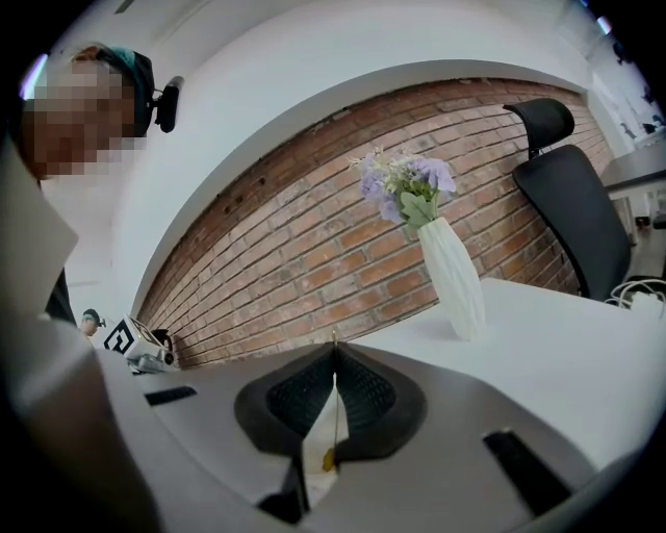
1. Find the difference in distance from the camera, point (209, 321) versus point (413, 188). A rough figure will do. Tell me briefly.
Roughly 0.42m farther from the camera.
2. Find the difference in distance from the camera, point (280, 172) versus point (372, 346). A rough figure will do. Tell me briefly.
Roughly 0.12m farther from the camera.
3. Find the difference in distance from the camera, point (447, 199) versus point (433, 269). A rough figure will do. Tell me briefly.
Roughly 0.15m farther from the camera.
